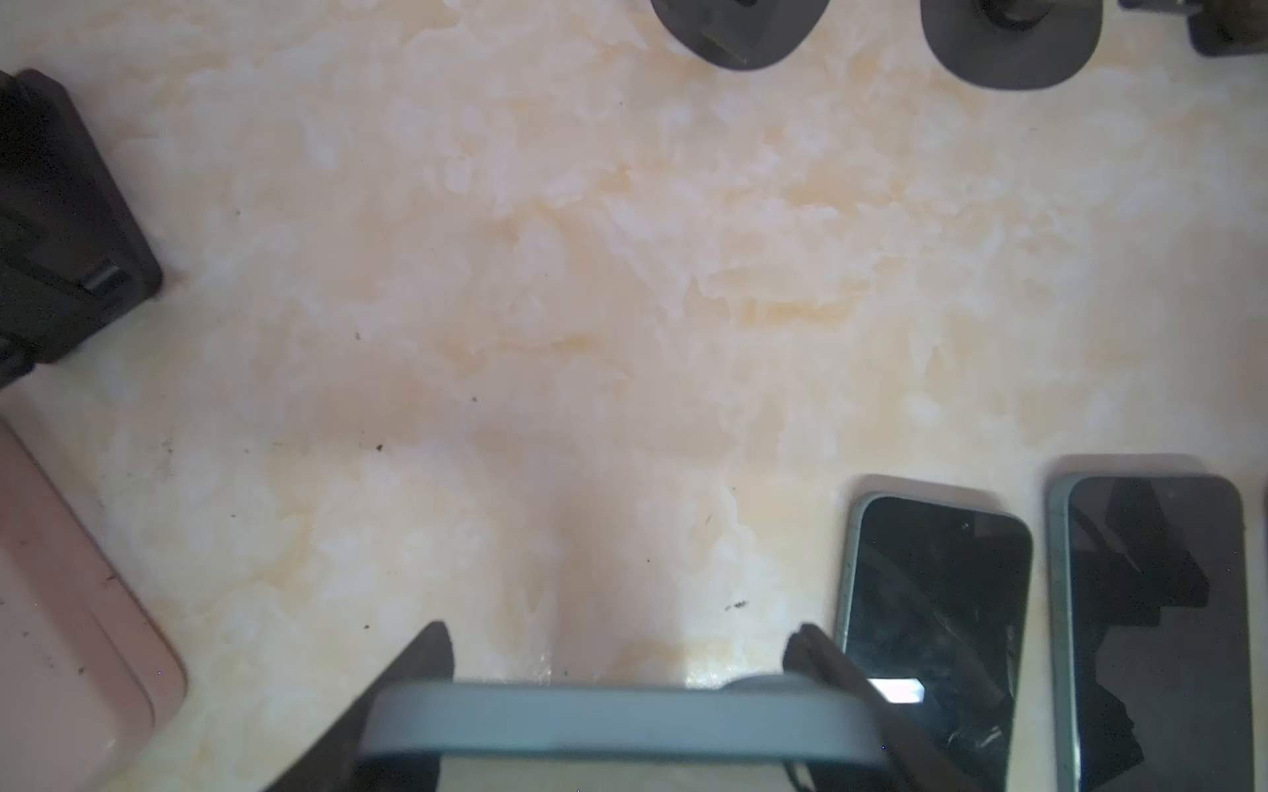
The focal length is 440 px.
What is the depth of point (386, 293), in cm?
20.3
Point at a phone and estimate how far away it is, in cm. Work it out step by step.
Pixel: (935, 581)
Edge pixels: (836, 630), (1020, 652)
Size in pixels = √((1020 − 836)² + (652 − 630)²) = 185 px
Actual size ≈ 7.4 cm
Distance = focal length × actual size / size in pixels = 440 × 7.4 / 185 = 17.6 cm
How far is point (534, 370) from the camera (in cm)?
20.0
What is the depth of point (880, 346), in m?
0.198
